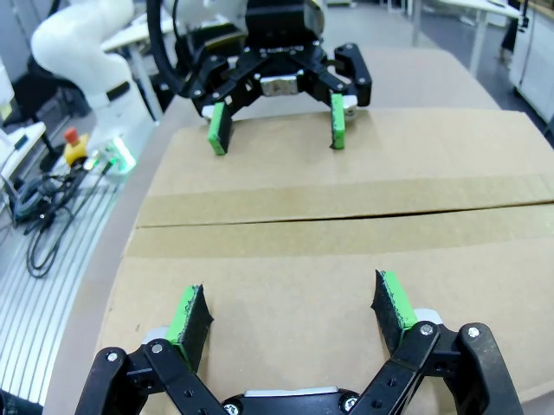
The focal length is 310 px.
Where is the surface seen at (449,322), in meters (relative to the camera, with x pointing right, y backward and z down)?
(0.081, -0.128, 0.051)

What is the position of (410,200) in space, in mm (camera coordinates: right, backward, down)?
(84, -188, -9)

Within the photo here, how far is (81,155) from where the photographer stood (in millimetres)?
695

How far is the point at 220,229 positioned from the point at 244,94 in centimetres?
13.3

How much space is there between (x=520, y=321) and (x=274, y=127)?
226mm

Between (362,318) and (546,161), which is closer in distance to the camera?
(362,318)

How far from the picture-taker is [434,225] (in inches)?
6.78

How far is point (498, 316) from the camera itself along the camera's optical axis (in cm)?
12.6

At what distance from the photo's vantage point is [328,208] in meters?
0.192

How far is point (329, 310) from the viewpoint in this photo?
147 millimetres

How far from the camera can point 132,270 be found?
0.178 metres

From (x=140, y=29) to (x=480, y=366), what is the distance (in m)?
1.901

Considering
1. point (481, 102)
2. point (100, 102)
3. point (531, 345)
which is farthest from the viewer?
point (100, 102)

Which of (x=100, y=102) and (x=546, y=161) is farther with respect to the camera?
(x=100, y=102)

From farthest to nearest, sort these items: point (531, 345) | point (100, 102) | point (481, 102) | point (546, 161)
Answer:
point (100, 102) > point (481, 102) > point (546, 161) > point (531, 345)

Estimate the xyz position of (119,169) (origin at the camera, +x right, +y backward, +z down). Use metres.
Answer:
(-0.346, -0.629, -0.096)

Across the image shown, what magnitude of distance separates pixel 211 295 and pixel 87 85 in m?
0.564

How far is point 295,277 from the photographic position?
0.163 metres

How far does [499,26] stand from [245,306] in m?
5.317

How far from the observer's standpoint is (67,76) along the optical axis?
18.49 inches

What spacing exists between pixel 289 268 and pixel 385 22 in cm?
380.8

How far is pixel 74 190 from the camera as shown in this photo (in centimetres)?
61.6

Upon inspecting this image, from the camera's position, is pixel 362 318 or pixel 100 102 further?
pixel 100 102
